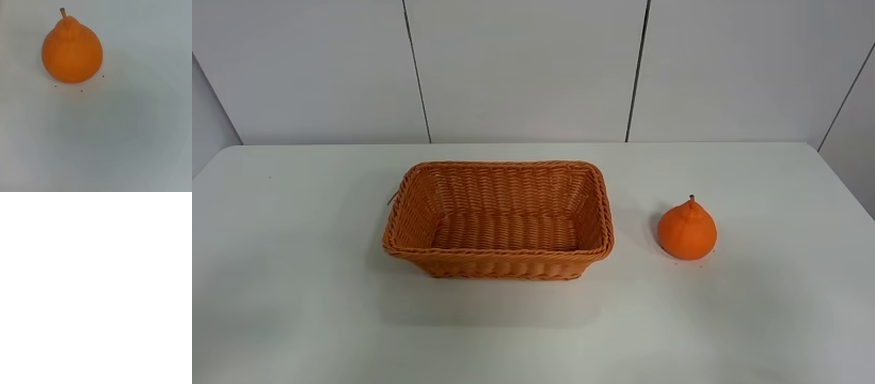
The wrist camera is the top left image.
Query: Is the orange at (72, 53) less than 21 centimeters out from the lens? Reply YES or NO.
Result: NO
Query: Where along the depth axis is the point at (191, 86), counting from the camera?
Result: Along the camera's viewing axis, the point at (191, 86) is 45.7 centimeters out.
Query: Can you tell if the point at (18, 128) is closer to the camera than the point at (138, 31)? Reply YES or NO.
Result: YES
